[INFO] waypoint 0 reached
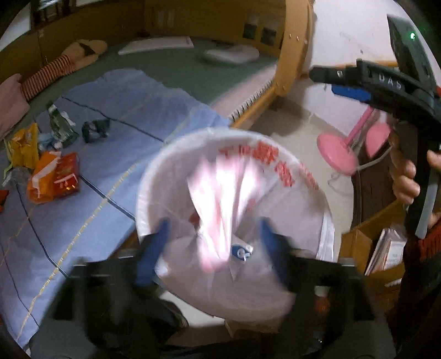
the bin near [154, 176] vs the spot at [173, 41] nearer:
The bin near [154, 176].
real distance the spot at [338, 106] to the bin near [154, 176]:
134.2 cm.
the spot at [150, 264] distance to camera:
7.7 cm.
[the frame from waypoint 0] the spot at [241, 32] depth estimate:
86.2 cm.
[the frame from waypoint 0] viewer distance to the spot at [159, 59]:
65.1 cm.
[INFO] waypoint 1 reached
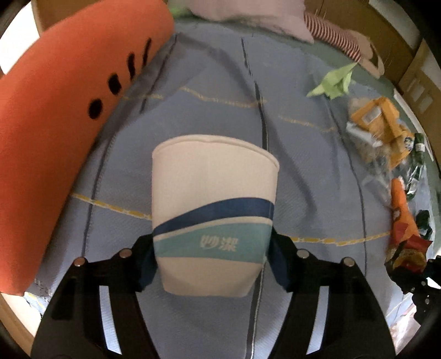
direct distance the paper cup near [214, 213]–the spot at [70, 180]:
13.9 cm.
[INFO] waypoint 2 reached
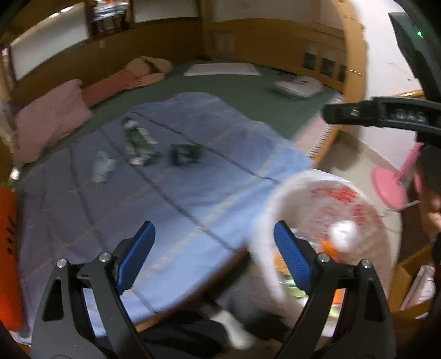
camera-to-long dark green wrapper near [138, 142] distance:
37.5 cm.
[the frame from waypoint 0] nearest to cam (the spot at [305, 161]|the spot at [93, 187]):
The spot at [93, 187].
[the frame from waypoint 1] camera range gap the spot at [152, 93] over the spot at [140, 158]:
4.4 cm.
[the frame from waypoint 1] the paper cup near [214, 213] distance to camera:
8.0 cm.
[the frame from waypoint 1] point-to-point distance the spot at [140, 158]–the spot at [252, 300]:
16.7 cm.
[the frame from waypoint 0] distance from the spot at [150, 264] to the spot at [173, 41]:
134.7 cm.
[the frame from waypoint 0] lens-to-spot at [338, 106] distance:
92.4 cm.
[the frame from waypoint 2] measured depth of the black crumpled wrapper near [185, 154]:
35.6 cm.
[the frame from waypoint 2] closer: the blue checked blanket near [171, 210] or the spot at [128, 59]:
The blue checked blanket near [171, 210].
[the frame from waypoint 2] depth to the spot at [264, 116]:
53.9 cm.
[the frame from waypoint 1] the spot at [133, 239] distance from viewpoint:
12.7 cm.
